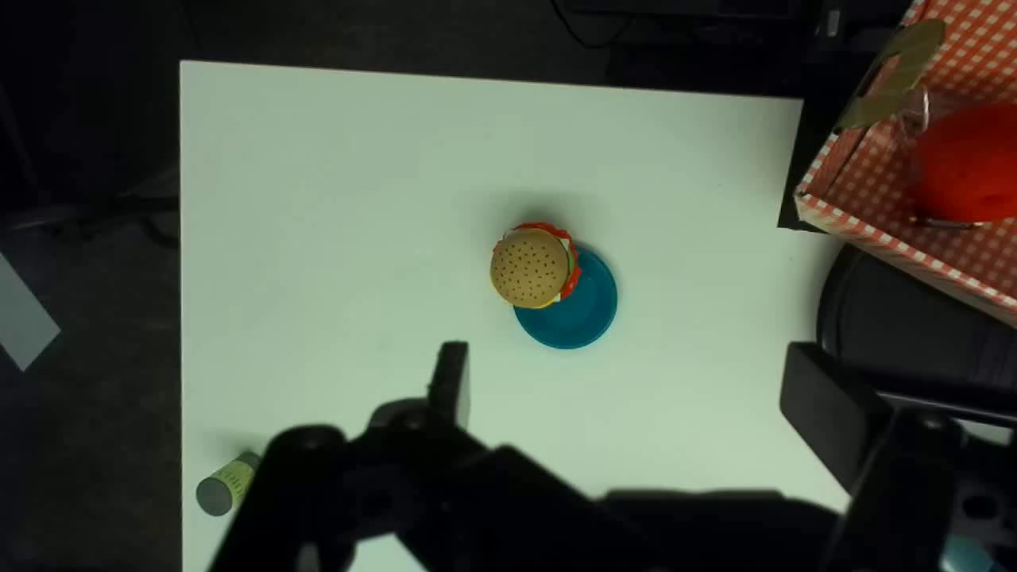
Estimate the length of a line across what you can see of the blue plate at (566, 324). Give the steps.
Physical size ≈ 9.4 cm
Edges: (539, 340), (609, 271)
Size in pixels = √((609 − 539)² + (340 − 271)²) = 98 px
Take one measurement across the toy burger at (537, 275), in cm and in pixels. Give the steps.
Physical size ≈ 7.2 cm
Edges: (519, 225), (548, 305)
Size in pixels = √((548 − 519)² + (305 − 225)²) = 85 px
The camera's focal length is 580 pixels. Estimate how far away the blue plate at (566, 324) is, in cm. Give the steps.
Distance from the camera = focal length × physical size / size in pixels = 580 × 9.4 / 98 = 55.6 cm
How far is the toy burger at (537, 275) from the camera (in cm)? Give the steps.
Distance from the camera = focal length × physical size / size in pixels = 580 × 7.2 / 85 = 49.1 cm
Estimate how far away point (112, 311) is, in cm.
166.2
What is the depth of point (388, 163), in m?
0.572
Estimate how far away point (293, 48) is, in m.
1.403
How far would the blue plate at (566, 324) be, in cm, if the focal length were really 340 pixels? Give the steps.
Distance from the camera = focal length × physical size / size in pixels = 340 × 9.4 / 98 = 32.6 cm
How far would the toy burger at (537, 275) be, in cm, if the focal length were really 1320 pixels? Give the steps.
Distance from the camera = focal length × physical size / size in pixels = 1320 × 7.2 / 85 = 111.8 cm
